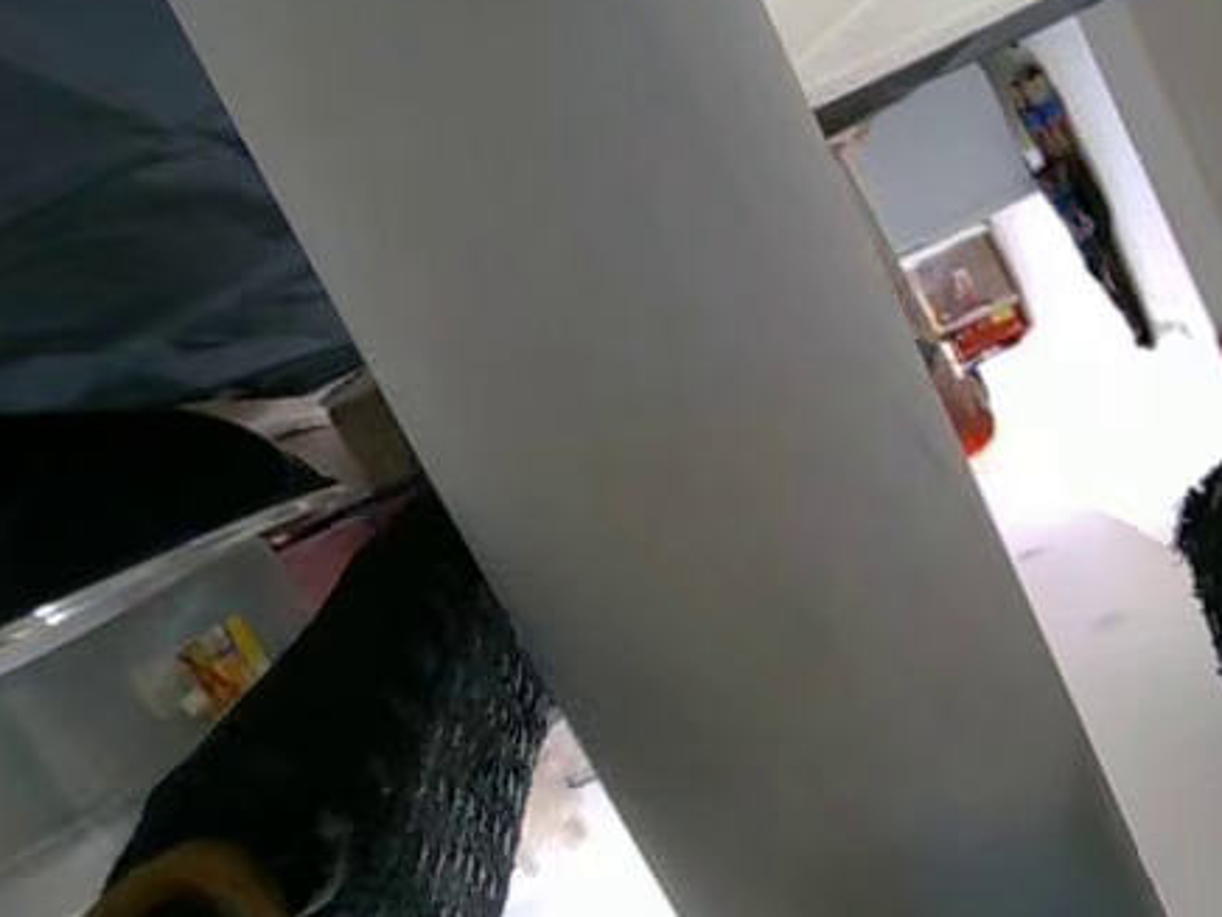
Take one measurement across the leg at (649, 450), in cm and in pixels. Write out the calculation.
Actual size ≈ 3.3 cm
Edges: (475, 547), (898, 314)
Size in pixels = √((898 − 475)² + (547 − 314)²) = 483 px
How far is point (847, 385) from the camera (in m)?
0.07
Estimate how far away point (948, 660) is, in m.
0.08
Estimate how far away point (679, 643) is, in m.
0.07
